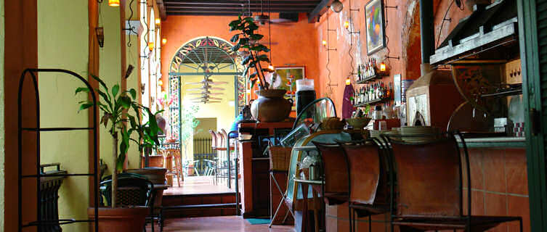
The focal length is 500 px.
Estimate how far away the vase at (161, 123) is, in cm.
864.1
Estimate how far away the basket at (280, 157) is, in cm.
523.4
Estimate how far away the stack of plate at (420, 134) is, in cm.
299.2
